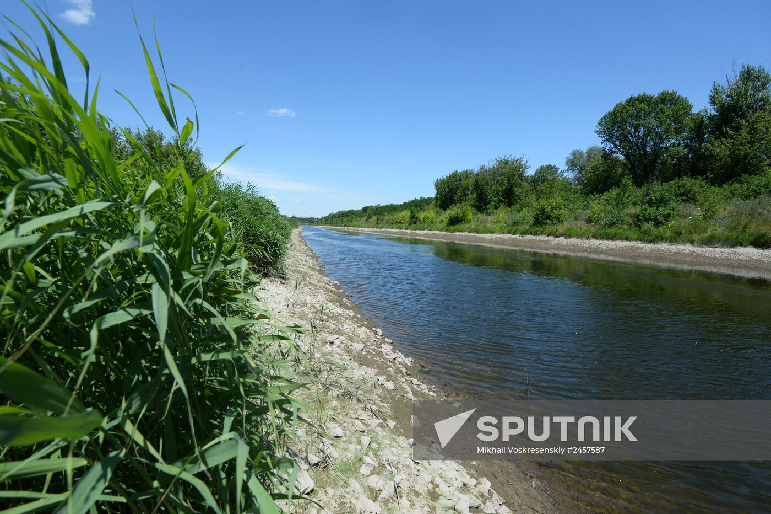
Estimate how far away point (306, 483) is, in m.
2.34
